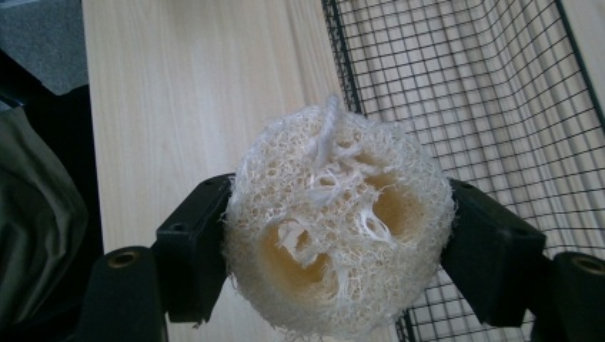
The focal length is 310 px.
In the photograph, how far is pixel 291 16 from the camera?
11.90 inches

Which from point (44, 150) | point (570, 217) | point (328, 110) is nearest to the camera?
point (328, 110)

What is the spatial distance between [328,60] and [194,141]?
0.147 meters

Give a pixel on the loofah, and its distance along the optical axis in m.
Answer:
(338, 228), 0.066 m

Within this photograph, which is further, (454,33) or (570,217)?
(454,33)

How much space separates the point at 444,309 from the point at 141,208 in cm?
27.6

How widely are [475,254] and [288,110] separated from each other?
9.27 inches

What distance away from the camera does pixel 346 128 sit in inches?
2.53

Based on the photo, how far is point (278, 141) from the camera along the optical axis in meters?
0.065

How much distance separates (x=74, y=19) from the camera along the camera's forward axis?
40.66 inches

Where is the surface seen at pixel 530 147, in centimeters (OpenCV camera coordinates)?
(19.7, -2.1, 26.4)

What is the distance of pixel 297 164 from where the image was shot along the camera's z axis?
0.064 meters

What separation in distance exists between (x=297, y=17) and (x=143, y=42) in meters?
0.157

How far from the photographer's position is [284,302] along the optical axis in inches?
2.69

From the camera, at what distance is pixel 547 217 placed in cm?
25.5

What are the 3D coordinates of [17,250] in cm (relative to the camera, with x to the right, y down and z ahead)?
(-31.6, 8.7, 34.3)

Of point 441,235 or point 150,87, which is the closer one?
point 441,235

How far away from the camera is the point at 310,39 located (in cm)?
29.7
